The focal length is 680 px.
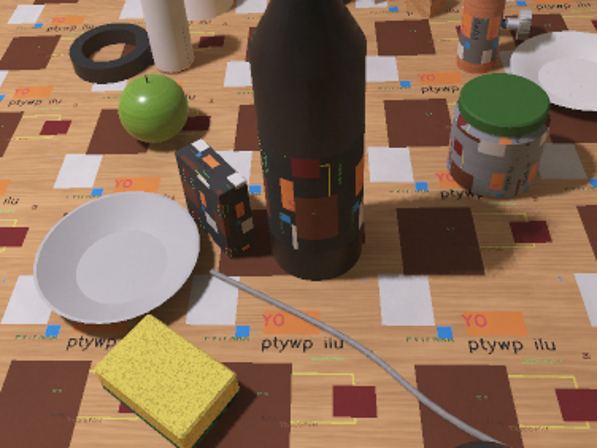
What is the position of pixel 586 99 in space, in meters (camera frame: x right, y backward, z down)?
(0.327, -0.791, -0.144)

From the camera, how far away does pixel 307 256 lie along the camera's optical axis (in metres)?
0.619

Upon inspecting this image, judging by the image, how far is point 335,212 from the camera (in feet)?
1.901

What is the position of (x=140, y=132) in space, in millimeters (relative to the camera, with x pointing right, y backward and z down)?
(-176, -744, -102)

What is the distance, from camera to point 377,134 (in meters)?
0.775

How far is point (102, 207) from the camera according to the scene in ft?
2.270

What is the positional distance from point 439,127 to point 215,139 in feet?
0.837

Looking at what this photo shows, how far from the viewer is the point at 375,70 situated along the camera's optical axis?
853mm

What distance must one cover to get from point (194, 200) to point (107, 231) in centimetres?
10.0

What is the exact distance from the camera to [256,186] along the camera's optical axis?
72.9cm

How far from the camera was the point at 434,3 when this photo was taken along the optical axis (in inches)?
35.94

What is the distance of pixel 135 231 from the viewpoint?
690 mm
